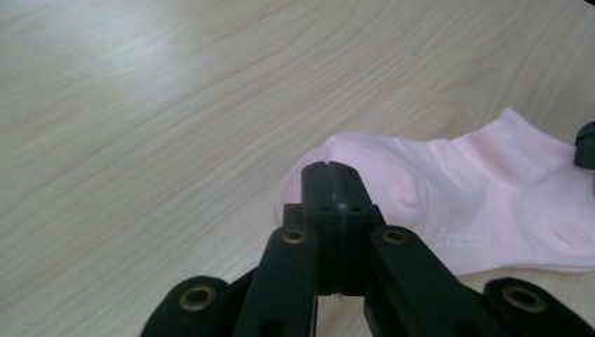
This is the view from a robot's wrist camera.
How far is the spot at <185, 150> from me, looking through this camera? Reply in plain English.
Roughly 179 mm from the viewpoint.
If you stretched a string from the spot at <90, 176> straight to the spot at <529, 48>, how long would it be? Reply in plain English.
Somewhere around 367 mm.
Which sits in front relative to the camera, the spot at <79, 208> or the spot at <529, 48>? Reply in plain English.
The spot at <79, 208> sits closer.
Give an estimate of the distance between the spot at <315, 274> and the spot at <185, 150>. Reply in plain English.
The distance is about 141 mm.
Compare the spot at <315, 274> with the spot at <90, 176>: which one is closer to the camera? Reply in plain English.
The spot at <315, 274> is closest.
How far off is the spot at <148, 176> from whoever took this picture? Reply in plain English.
It's about 169 mm away.
Would you say the spot at <233, 259> sits under 100 mm away from the camera? (Y/N)
N
